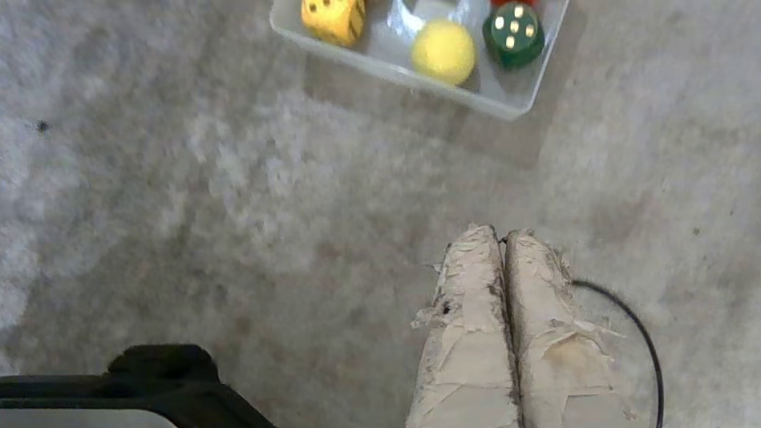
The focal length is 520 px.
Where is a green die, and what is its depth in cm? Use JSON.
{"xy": [513, 34], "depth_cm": 49.5}
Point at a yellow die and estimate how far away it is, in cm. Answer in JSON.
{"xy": [333, 13], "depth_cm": 50.3}
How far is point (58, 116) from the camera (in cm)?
57.7
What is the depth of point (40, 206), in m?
0.583
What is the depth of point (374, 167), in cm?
56.1
